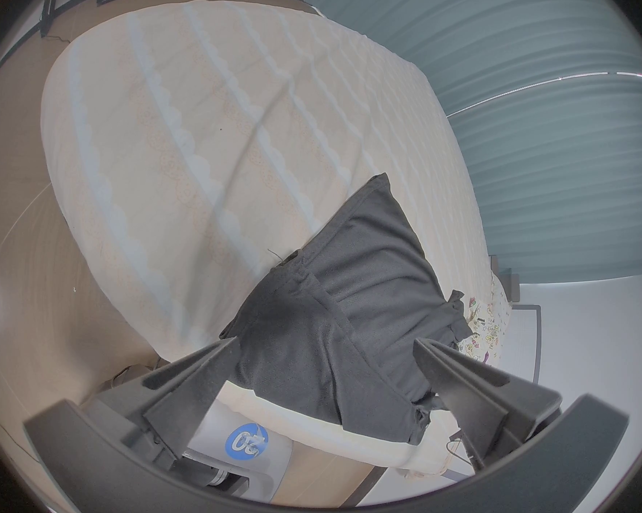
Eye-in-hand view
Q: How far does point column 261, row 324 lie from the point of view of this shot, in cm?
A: 14.8
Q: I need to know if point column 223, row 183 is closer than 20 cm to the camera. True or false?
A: true
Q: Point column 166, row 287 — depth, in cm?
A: 11.6
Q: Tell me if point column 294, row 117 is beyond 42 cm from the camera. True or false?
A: false
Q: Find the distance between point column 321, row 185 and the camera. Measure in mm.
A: 210
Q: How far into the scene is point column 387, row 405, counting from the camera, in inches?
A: 9.9
